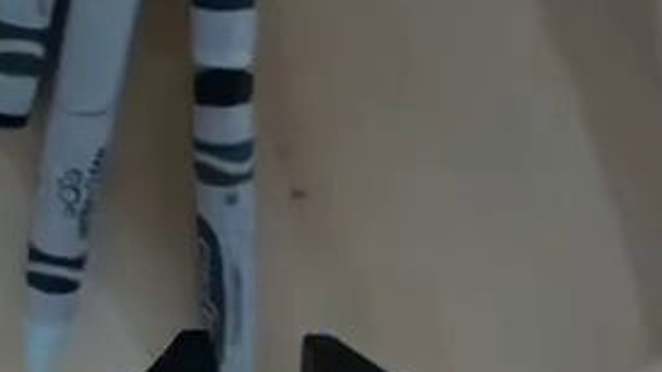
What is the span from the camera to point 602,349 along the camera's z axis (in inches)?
5.90

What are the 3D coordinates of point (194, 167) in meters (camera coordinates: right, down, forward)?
(-0.019, -0.002, 0.107)

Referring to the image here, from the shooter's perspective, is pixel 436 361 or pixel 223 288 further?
pixel 436 361

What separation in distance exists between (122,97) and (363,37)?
0.112ft

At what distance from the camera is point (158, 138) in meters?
0.11

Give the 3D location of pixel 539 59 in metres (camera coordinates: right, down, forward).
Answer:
(0.029, -0.018, 0.121)

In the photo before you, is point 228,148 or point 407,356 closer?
point 228,148

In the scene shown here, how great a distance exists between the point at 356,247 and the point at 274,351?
0.02 metres

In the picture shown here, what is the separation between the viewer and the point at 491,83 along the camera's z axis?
121 millimetres

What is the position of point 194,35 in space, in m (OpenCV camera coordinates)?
(-0.018, -0.019, 0.101)

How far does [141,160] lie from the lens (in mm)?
110

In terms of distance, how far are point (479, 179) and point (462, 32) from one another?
0.02 m

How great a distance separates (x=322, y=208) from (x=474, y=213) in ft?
0.08

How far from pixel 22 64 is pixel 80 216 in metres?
0.02

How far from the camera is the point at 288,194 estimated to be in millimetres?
119

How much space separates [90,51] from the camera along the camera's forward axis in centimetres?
9.4

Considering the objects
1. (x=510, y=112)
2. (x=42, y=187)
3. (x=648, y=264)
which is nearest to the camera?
(x=42, y=187)

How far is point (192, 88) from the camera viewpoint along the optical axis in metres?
0.11

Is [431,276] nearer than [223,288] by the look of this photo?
No

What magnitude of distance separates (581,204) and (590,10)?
0.102ft

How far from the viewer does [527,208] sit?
0.13 meters

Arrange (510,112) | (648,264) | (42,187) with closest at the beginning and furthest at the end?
(42,187) < (510,112) < (648,264)

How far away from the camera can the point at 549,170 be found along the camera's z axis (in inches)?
5.13
